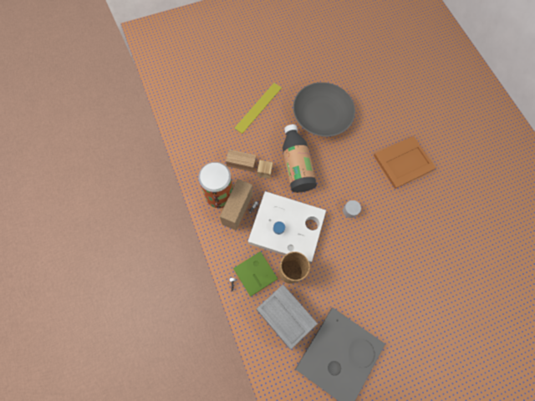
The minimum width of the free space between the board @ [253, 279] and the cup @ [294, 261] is 0.6cm.
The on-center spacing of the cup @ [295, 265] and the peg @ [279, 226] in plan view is 9.5cm.
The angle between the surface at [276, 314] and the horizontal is 0 degrees.
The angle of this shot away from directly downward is 19 degrees.
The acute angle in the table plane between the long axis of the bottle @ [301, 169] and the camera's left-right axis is 80 degrees.
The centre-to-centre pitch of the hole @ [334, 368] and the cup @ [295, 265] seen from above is 21.2cm.
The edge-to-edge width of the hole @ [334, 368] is 2.8cm.
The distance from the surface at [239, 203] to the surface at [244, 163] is 11.8cm.
